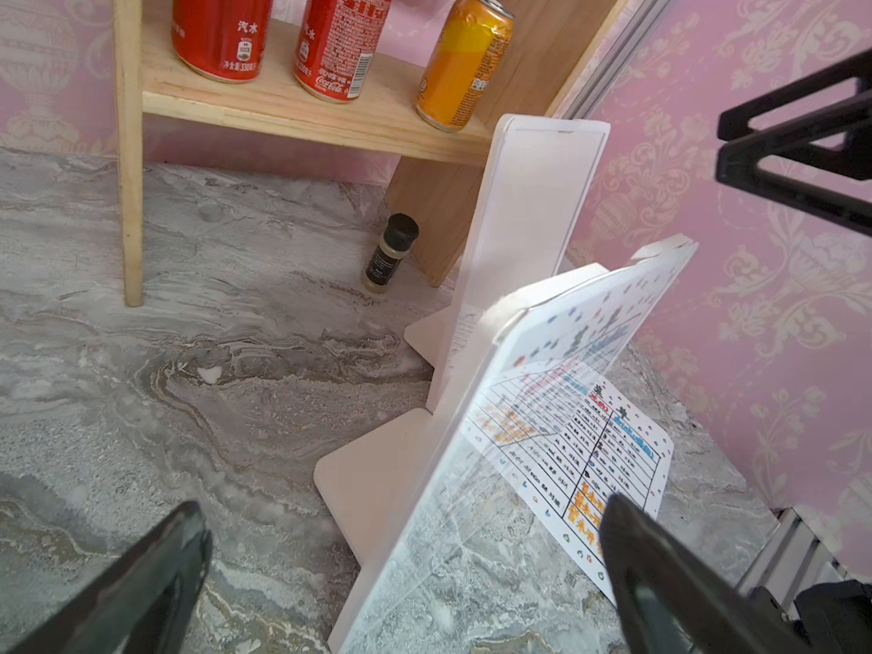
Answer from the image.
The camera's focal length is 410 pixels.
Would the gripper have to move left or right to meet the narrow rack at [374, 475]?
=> left
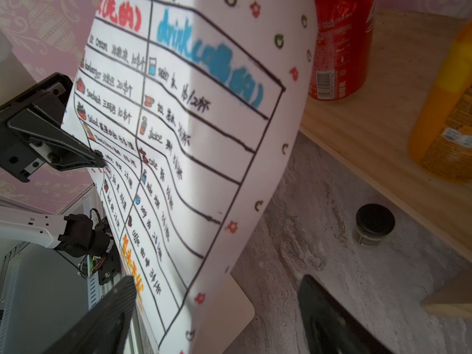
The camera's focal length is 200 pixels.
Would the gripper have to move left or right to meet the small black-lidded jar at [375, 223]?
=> right
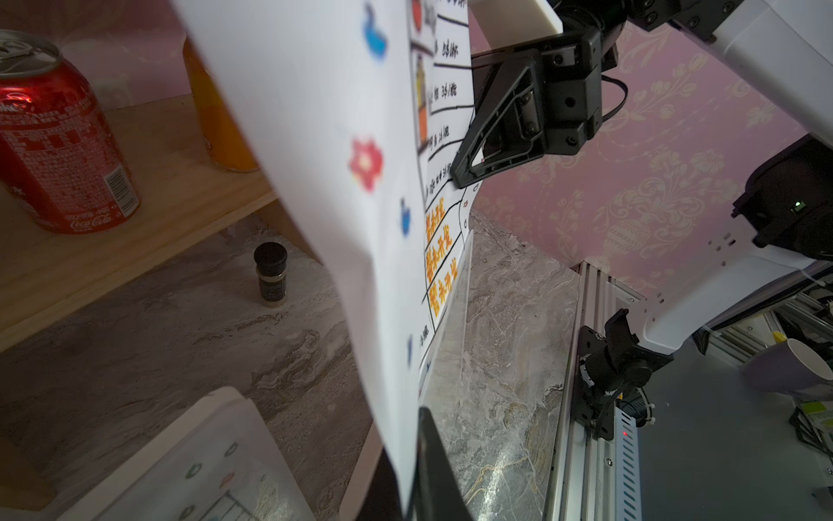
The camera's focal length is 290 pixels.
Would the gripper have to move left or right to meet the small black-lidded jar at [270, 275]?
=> left
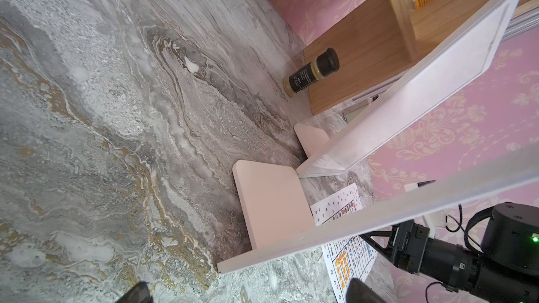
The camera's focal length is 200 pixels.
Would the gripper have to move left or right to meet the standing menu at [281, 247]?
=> right
